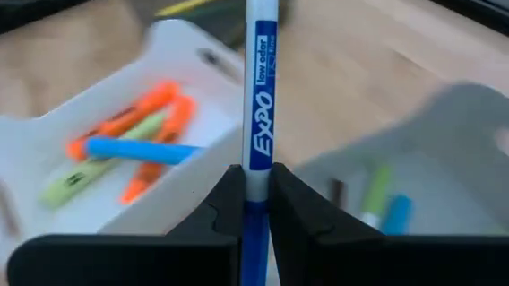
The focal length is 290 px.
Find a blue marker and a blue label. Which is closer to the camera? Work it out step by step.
Blue marker: pixel (394, 227), depth ≈ 20.5 cm
Blue label: pixel (267, 26), depth ≈ 8.8 cm
Depths: 8.8 < 20.5
Closer to the camera: blue label
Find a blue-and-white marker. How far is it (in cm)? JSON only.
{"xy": [256, 145], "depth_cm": 9.0}
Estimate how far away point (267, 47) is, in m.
0.088
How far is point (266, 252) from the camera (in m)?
0.095
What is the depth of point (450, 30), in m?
0.337
